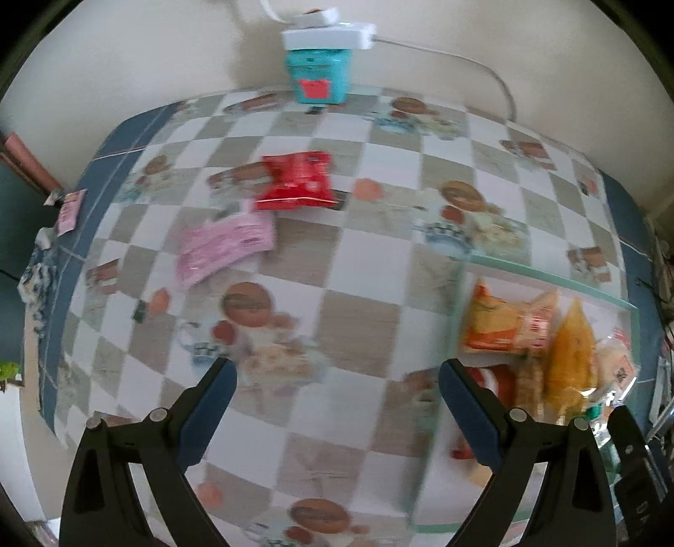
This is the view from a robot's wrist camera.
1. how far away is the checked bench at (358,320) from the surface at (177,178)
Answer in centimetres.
29.8 centimetres
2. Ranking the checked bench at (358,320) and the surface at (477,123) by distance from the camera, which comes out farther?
the surface at (477,123)
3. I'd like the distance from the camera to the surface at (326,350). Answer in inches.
7.9 inches
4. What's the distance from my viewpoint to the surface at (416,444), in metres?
0.173 metres
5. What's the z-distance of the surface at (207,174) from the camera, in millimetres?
273 millimetres
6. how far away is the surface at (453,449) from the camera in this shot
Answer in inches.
6.5 inches
